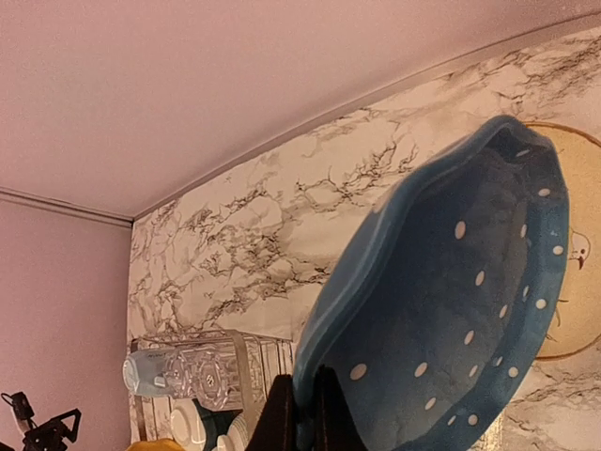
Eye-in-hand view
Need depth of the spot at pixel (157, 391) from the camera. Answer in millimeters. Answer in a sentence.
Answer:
The z-distance from the camera to the spot at pixel (157, 391) is 400 millimeters.
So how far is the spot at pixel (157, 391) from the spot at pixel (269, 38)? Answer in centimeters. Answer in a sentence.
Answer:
The segment joining the spot at pixel (157, 391) and the spot at pixel (269, 38) has a length of 47.9 centimeters.
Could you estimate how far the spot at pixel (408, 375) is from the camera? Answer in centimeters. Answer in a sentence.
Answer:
The camera sees the spot at pixel (408, 375) at a depth of 11.9 centimeters.
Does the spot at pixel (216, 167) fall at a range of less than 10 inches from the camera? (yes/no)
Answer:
no
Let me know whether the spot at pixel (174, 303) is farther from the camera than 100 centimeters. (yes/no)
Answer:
no
